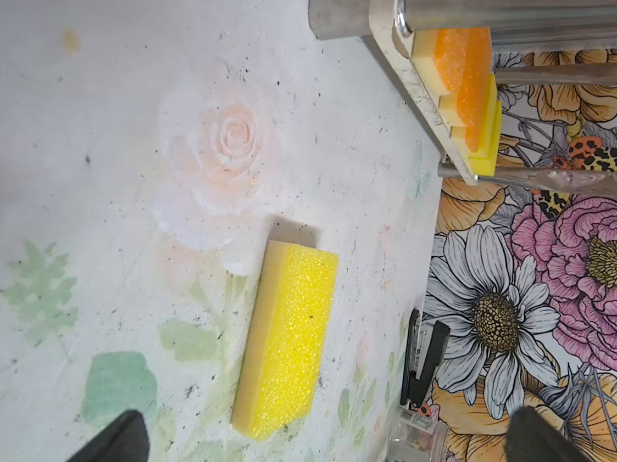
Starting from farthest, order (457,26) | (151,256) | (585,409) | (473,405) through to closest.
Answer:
(473,405) > (585,409) > (457,26) > (151,256)

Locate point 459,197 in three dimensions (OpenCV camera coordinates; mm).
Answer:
(313, -66, 747)

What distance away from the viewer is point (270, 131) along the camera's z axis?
0.233 meters

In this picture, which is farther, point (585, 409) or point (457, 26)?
point (585, 409)

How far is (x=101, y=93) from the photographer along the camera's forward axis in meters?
0.144

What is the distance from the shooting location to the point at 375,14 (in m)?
0.212

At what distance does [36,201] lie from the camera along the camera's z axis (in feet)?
0.433

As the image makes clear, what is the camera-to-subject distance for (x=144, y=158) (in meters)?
0.163

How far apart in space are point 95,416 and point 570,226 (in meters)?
0.751

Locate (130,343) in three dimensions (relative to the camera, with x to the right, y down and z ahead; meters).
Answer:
(-0.079, 0.047, 0.171)

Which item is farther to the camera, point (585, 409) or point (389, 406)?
point (585, 409)

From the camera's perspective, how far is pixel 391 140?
0.418m

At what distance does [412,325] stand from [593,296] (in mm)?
330

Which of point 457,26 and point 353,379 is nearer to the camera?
point 457,26

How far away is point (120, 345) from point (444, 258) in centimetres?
69.6

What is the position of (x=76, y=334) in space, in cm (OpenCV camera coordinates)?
(-8.9, 3.7, 15.0)

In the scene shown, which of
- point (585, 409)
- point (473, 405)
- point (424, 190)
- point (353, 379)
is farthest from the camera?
point (473, 405)

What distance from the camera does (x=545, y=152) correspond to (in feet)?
2.210

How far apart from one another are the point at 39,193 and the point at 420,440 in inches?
24.48

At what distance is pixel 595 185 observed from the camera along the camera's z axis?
53.6cm

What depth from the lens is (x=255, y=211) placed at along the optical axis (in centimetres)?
23.1

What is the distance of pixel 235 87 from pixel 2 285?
0.131 metres

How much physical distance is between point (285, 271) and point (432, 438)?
494 millimetres
